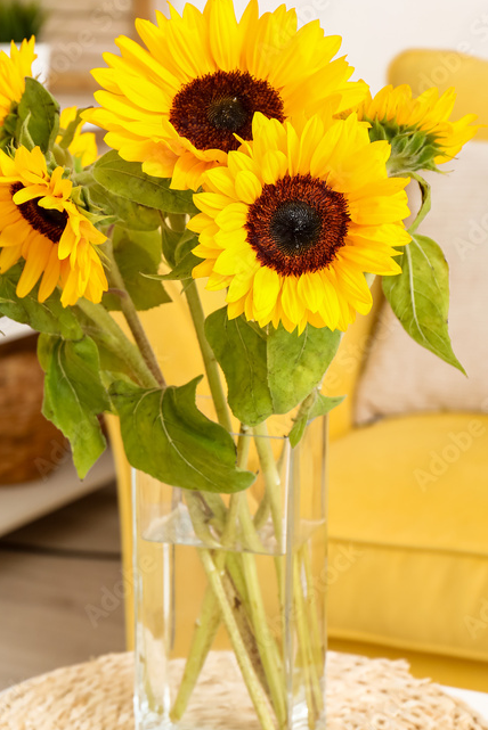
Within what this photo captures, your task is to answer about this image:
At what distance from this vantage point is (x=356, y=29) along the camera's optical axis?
2.35 m

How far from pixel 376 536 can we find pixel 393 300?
2.32 feet

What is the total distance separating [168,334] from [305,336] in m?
0.77

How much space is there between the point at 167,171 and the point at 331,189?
0.27ft

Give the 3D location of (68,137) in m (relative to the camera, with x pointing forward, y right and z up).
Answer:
(0.68, -0.10, 0.13)

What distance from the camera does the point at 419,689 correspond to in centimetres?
91

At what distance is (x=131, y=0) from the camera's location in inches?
99.1

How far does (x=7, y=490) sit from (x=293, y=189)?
1849 mm

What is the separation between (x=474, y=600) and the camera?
130 cm

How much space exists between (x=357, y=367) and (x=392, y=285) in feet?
3.35

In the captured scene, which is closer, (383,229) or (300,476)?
(383,229)

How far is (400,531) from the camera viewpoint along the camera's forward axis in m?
1.33

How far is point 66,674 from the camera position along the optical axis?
93 cm

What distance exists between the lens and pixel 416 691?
0.91m

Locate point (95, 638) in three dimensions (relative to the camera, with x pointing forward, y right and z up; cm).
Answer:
(194, -25, -46)

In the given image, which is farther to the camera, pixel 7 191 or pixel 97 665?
pixel 97 665

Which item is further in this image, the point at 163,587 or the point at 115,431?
the point at 115,431

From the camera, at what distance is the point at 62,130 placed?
28.2 inches

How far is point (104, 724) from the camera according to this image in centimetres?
85

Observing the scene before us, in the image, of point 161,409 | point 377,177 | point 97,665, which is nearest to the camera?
point 377,177

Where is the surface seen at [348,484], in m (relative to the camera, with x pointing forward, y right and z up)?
(1.40, 0.12, -0.14)

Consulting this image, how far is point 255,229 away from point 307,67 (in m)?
0.09

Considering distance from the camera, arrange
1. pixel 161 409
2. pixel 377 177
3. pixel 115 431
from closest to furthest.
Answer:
pixel 377 177, pixel 161 409, pixel 115 431
